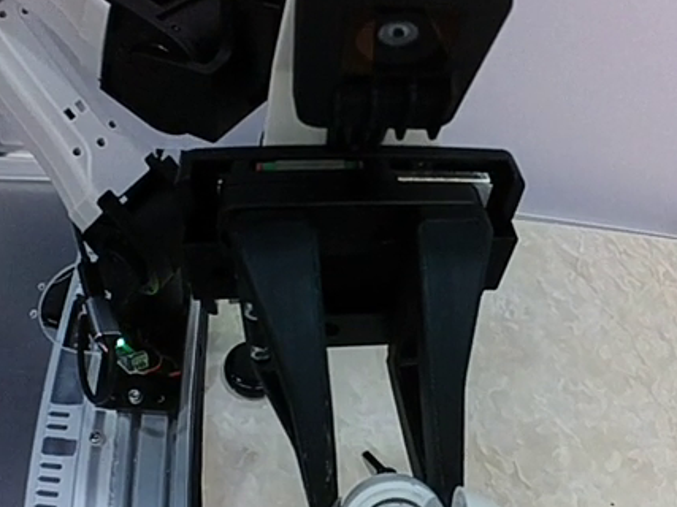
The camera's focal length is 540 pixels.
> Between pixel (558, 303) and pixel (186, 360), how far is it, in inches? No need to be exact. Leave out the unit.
15
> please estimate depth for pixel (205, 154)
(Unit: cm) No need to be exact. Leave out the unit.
15
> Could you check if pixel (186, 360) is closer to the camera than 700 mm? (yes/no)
Yes.
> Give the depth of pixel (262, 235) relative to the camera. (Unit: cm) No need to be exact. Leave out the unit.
13
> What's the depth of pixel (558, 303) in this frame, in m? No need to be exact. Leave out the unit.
0.55
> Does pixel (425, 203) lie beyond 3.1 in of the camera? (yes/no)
Yes.
